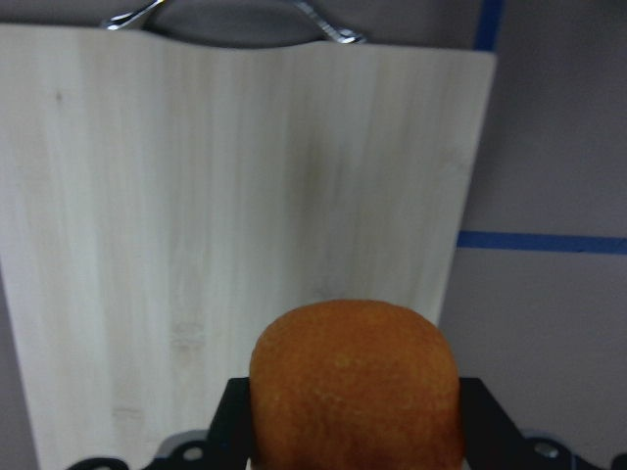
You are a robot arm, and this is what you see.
The point at [194, 149] is how far from the camera?
Maybe 23.4 cm.
Report the depth value at the point at [161, 223].
It's about 24.7 cm away.
Estimate the distance between the camera and the point at [353, 426].
Depth: 12.2 cm.
Does the point at [242, 61] sit beyond the 46 cm mark from the camera?
no
